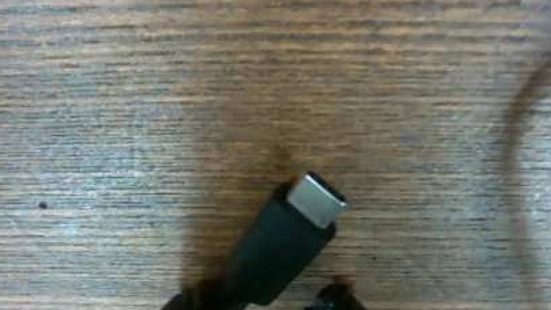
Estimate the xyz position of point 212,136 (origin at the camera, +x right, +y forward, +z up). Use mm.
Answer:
(-10, 73, 3)

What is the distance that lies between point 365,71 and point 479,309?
0.061m

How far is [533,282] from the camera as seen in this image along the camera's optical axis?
8.9cm

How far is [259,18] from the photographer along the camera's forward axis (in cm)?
6.2

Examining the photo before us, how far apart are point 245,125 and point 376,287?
4.5 centimetres

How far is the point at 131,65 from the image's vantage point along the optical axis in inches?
2.63

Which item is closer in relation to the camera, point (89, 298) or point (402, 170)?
point (402, 170)

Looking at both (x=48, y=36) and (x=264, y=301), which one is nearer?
(x=48, y=36)

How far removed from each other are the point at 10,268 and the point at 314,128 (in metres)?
0.072

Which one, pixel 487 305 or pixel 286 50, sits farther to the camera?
pixel 487 305

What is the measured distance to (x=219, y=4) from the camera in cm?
6.1

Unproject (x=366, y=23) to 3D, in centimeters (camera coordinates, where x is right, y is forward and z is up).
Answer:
(1.3, 6.2, 1.9)

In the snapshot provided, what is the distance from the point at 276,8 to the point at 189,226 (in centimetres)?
4.4

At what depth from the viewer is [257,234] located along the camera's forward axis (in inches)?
3.24

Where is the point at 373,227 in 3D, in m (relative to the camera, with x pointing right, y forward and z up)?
(0.018, 0.083, -0.014)

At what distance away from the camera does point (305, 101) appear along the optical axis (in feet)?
0.226

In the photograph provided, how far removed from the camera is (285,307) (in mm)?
95

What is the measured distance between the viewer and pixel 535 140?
72mm

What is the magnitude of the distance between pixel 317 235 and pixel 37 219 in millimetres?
54

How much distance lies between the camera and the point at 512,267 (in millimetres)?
87
